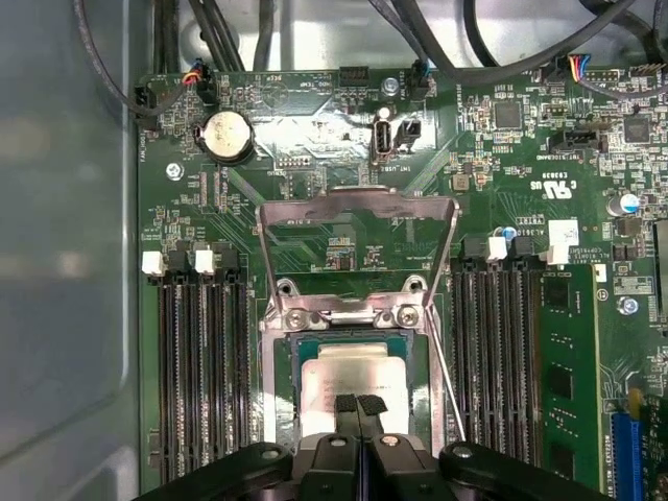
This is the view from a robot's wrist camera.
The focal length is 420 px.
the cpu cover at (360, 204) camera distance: 122 millimetres.
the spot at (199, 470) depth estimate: 95 millimetres.
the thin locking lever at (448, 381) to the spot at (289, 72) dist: 150 millimetres.
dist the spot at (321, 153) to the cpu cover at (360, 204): 66 millimetres.
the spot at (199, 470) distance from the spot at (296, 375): 77 millimetres.
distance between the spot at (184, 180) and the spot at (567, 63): 168 millimetres.
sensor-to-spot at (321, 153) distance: 180 millimetres.
